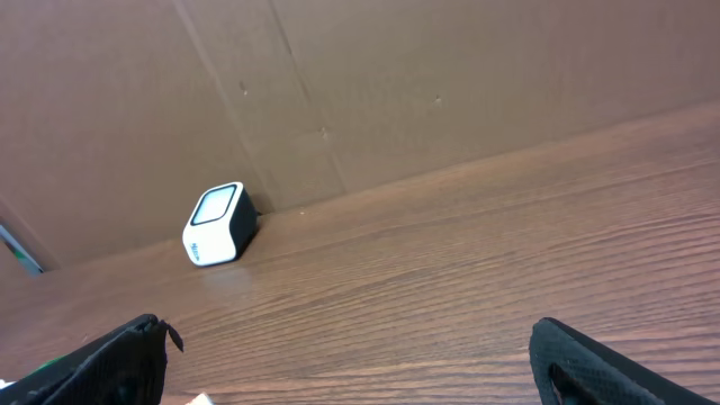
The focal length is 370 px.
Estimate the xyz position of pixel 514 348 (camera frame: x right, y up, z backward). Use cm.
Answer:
(12.3, -11.5, -28.3)

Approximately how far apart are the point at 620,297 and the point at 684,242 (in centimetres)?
9.0

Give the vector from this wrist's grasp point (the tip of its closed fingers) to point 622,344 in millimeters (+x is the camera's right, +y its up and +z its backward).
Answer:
(190, -68, -163)

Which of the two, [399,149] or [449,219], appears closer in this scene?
[449,219]

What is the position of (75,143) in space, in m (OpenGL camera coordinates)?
(-0.546, 0.112, -0.703)

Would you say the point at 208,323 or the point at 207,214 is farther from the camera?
the point at 207,214

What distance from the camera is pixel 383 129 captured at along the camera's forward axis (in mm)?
602

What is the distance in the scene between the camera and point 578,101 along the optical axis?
54.0 centimetres

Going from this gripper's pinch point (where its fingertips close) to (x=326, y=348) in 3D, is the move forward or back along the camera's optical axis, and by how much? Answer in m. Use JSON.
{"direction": "forward", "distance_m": 0.255}

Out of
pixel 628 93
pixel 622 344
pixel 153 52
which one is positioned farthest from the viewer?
pixel 153 52

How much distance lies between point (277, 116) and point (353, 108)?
5.19 inches

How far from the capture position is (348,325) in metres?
0.367

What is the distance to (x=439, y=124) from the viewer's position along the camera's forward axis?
58.5cm

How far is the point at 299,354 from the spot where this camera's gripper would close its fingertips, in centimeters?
28.8

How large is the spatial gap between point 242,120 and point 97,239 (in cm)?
48.3

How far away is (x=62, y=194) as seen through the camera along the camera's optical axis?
2.518 ft

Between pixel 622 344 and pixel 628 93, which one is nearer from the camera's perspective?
pixel 622 344

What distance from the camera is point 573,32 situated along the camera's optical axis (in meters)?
0.500

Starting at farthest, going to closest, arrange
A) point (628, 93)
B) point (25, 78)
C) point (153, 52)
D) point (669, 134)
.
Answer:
point (25, 78) → point (153, 52) → point (628, 93) → point (669, 134)

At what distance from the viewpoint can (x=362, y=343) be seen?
1.114 ft

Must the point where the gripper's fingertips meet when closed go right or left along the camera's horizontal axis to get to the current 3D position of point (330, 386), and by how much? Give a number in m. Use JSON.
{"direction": "left", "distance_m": 0.022}

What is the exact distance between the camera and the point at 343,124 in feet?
1.993

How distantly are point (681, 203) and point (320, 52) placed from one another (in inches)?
19.15

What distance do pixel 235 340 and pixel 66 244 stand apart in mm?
688

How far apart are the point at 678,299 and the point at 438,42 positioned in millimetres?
418

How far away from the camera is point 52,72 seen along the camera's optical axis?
63.9 centimetres

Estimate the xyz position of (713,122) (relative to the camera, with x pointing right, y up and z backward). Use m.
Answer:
(0.462, 0.102, -0.469)
